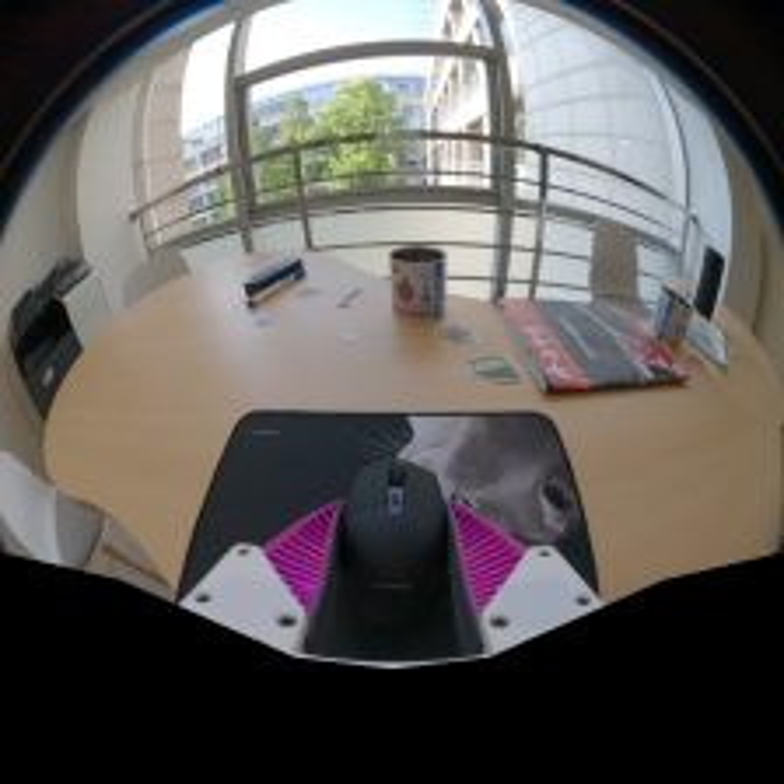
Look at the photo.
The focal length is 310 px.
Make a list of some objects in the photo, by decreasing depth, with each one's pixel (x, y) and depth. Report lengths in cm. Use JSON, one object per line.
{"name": "white chair", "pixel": [614, 253], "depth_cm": 103.6}
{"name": "small sticker", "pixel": [453, 334], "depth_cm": 37.3}
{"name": "pen cup", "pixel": [418, 274], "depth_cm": 35.4}
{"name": "red and black magazine", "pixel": [568, 344], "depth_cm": 33.9}
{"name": "small sticker", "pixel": [495, 365], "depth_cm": 32.4}
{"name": "black mouse pad", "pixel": [512, 470], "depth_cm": 22.2}

